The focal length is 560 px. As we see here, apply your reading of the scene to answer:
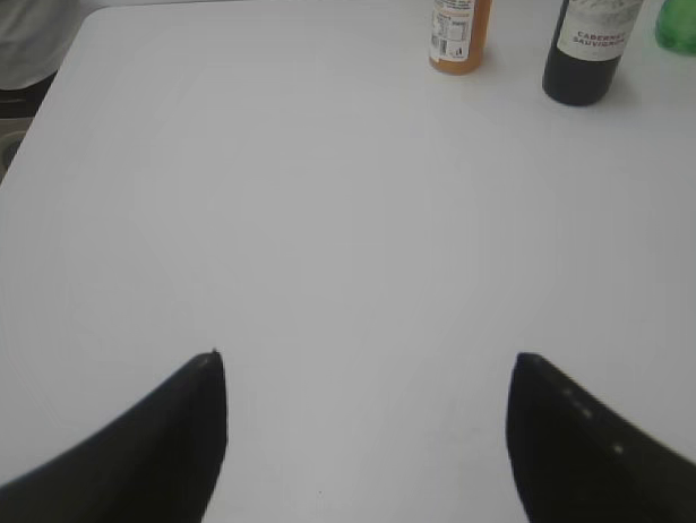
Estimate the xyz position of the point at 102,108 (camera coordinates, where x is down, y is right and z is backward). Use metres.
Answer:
(-0.132, -0.212, -0.482)

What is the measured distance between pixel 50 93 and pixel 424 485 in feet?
1.477

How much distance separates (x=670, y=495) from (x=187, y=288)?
0.333m

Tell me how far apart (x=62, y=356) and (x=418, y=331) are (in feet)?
0.708

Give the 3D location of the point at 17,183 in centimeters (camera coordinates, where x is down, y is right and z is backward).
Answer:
(-5.9, -25.1, -42.8)

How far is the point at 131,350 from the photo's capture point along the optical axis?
13.49 inches

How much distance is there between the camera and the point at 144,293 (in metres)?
0.367

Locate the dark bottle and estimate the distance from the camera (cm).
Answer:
[590,51], 42.4 cm

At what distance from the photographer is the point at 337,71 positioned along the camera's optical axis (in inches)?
20.10

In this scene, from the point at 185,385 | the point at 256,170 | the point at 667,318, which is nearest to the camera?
the point at 185,385

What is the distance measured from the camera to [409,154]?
1.451 feet

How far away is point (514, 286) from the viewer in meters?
0.364

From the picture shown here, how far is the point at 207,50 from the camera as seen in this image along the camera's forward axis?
1.746 feet

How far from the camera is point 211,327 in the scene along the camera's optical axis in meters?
0.351

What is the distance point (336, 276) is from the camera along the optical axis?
372 mm

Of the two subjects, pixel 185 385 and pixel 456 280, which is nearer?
pixel 185 385

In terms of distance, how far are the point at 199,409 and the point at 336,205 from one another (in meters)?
0.316
